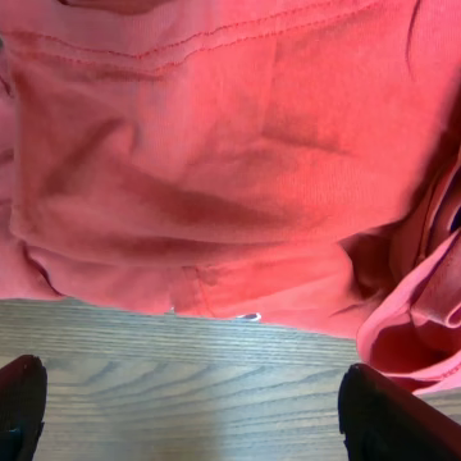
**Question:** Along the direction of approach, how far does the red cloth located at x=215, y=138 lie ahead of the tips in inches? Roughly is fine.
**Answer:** about 4 inches

